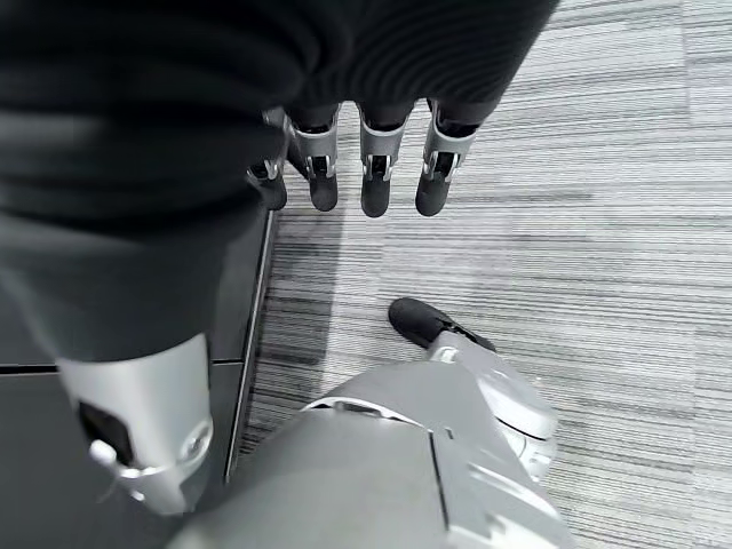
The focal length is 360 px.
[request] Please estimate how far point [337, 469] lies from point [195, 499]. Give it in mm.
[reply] 36 millimeters
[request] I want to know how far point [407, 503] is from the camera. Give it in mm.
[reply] 84 millimeters
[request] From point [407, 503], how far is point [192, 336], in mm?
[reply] 61 millimeters
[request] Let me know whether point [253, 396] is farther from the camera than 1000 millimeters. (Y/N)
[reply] N
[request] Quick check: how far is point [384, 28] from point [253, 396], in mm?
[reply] 699 millimeters
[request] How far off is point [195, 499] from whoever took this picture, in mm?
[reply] 89 millimeters
